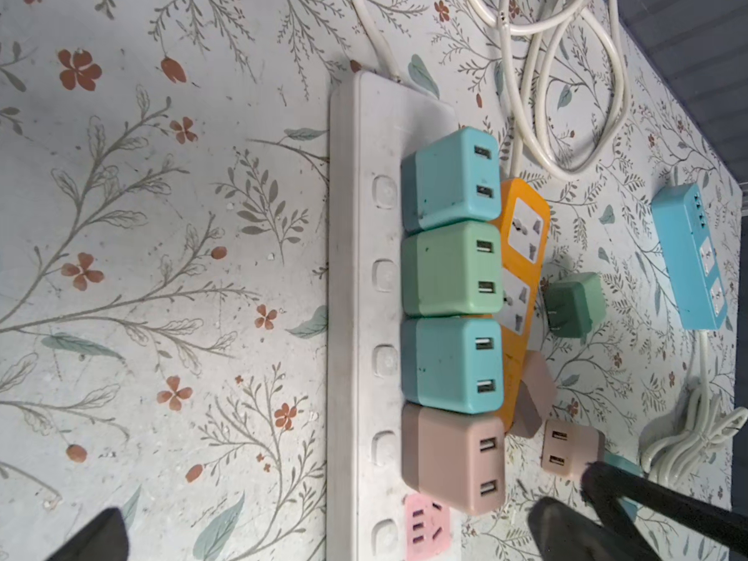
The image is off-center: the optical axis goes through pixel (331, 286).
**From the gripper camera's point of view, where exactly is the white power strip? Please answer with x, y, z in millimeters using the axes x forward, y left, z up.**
225, -28, 85

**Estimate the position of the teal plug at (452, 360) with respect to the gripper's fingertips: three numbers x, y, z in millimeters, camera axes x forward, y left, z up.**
98, -55, 20

